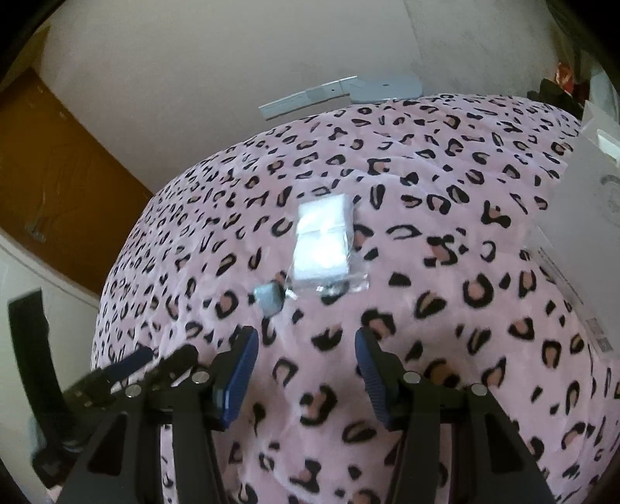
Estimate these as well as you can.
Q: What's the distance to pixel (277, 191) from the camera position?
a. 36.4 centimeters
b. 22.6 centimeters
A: a
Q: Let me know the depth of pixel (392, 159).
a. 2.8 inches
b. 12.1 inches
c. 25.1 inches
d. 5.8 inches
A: b
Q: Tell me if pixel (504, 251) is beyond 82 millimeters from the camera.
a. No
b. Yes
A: b
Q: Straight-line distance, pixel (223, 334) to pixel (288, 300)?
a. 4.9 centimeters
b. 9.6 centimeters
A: b
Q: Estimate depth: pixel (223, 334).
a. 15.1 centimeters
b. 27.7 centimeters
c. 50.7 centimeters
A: b
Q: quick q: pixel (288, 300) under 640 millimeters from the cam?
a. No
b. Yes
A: b
